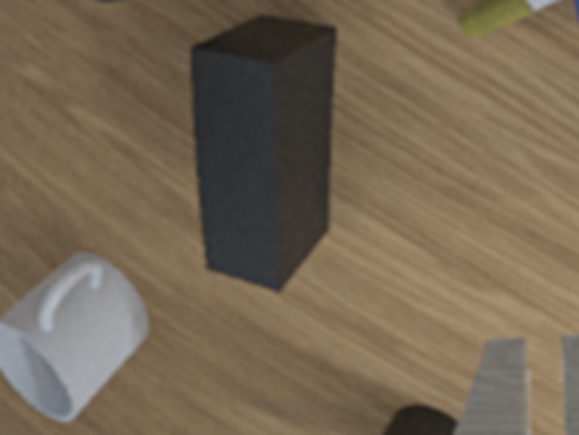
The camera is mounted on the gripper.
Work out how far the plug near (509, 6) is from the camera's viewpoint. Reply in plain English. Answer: The camera is separated from the plug near (509, 6) by 263 millimeters.
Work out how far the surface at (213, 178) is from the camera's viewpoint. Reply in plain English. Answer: The camera is separated from the surface at (213, 178) by 321 millimeters.
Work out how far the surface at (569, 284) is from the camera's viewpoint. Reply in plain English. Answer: The camera is separated from the surface at (569, 284) by 331 millimeters.
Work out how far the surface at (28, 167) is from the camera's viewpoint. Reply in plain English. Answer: The camera is separated from the surface at (28, 167) by 500 millimeters.
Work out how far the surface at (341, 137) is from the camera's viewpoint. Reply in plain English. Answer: The camera is separated from the surface at (341, 137) by 351 millimeters.
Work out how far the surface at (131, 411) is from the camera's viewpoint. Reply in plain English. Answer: The camera is separated from the surface at (131, 411) by 608 millimeters.
